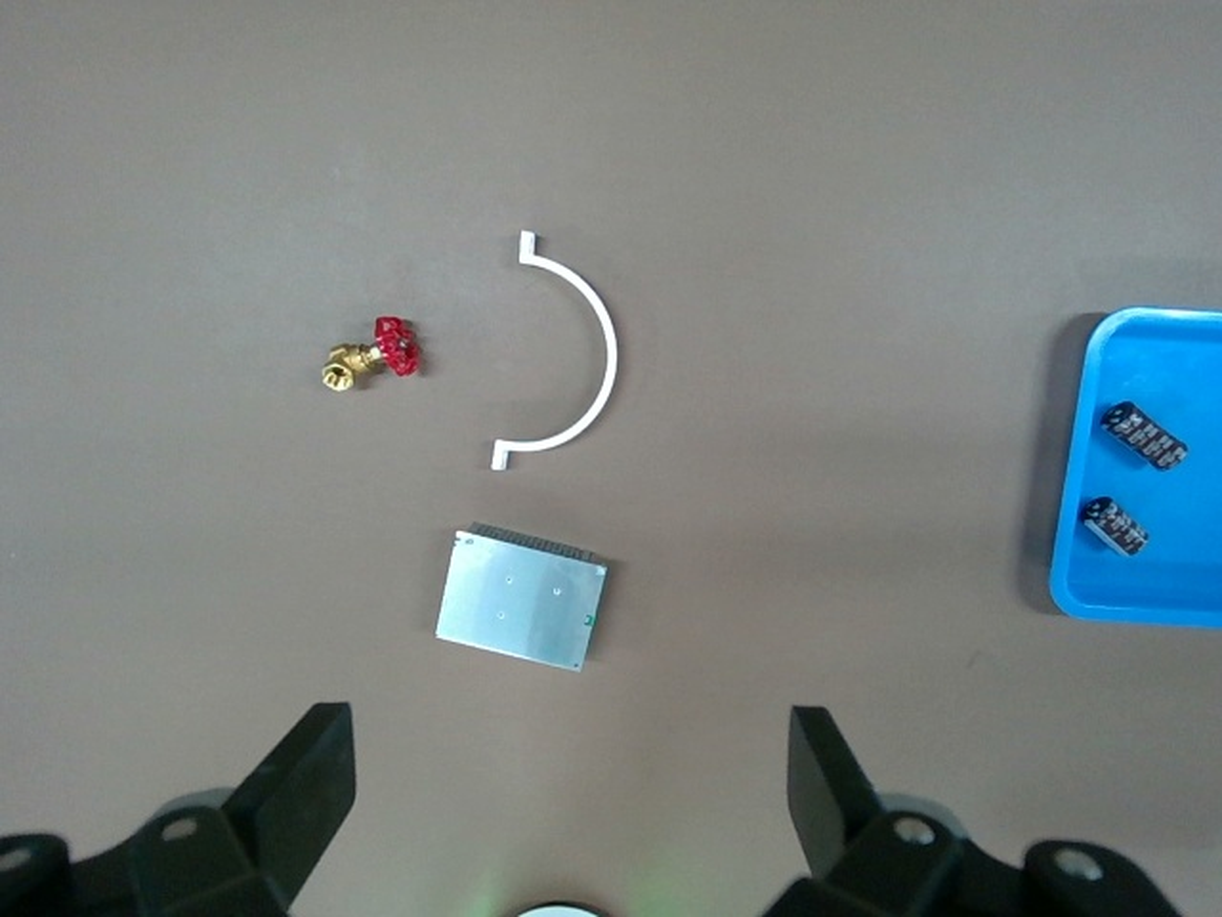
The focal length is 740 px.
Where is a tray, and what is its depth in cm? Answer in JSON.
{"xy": [1152, 358], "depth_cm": 61.9}
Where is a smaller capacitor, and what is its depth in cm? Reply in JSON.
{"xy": [1104, 516], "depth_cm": 61.6}
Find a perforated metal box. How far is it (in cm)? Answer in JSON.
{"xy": [524, 593], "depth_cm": 63.0}
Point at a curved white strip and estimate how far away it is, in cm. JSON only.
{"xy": [503, 447], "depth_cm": 62.5}
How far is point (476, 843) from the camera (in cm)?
71.1
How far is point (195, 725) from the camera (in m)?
0.699
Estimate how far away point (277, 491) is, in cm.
66.0
